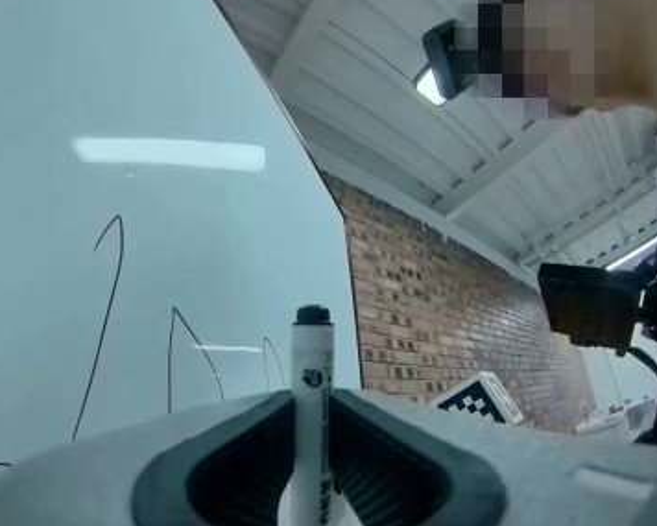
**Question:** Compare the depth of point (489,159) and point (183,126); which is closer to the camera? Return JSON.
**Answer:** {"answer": "point (183,126)"}

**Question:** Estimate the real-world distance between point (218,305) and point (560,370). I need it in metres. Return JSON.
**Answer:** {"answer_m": 3.67}

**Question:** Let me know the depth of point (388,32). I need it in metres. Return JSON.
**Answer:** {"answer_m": 1.27}

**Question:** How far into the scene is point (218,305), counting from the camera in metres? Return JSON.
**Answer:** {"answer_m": 0.20}

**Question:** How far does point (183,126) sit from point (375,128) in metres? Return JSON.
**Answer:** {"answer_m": 1.85}

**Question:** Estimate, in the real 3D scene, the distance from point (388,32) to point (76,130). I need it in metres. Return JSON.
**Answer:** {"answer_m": 1.74}

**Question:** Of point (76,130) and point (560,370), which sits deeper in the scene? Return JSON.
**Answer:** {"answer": "point (560,370)"}

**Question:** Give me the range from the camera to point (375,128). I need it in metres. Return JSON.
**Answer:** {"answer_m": 1.81}

